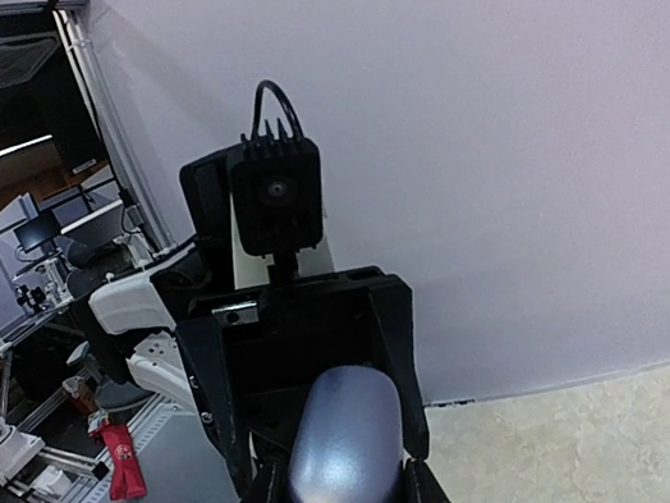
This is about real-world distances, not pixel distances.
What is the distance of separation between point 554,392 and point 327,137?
0.41m

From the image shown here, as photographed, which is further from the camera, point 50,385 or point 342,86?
point 50,385

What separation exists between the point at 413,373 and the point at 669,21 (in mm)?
451

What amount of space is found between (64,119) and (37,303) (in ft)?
10.49

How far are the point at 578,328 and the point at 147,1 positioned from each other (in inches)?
28.08

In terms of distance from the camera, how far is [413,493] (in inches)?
2.94

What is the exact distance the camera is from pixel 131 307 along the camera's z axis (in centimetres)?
39.4

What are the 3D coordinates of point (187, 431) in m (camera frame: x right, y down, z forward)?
(-0.261, 0.316, 0.694)

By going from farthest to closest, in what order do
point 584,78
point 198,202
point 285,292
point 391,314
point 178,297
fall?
point 584,78 > point 178,297 > point 198,202 > point 285,292 > point 391,314

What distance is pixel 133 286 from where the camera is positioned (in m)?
0.38

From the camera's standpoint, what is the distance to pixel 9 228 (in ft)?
9.56

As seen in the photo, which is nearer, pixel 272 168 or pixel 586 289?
pixel 272 168

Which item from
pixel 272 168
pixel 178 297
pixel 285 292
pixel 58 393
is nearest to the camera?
pixel 272 168

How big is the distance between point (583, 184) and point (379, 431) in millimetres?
440

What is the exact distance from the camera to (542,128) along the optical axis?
41.5 centimetres

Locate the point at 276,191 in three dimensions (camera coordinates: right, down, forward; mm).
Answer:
(-23, -23, 169)

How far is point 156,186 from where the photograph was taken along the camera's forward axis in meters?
0.62

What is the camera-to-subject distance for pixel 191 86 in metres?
0.53

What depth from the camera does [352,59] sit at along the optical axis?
1.483ft

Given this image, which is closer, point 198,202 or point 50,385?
point 198,202

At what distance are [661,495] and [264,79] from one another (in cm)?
61.1

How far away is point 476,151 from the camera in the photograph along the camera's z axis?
1.478 ft

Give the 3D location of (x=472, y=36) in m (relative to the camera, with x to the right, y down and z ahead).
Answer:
(0.142, -0.223, 0.400)
